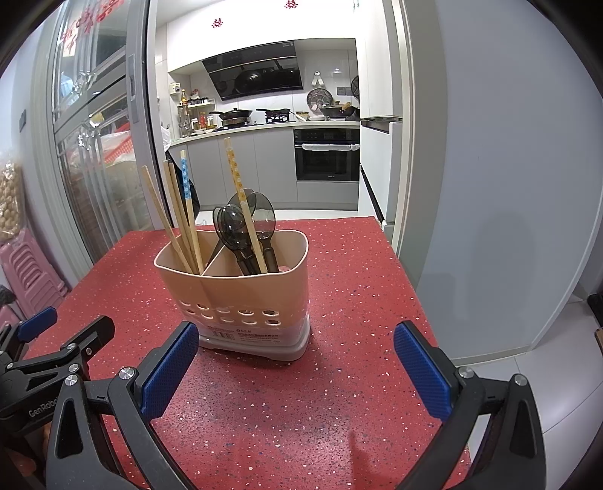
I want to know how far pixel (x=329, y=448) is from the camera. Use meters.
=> Somewhere near 0.160m.
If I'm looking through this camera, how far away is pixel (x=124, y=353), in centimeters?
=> Maybe 24.9cm.
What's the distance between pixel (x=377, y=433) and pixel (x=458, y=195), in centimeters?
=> That's roughly 42.9cm.
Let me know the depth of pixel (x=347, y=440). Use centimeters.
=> About 16.5cm from the camera.
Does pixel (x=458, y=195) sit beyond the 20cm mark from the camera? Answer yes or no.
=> yes
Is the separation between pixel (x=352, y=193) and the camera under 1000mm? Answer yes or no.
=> no
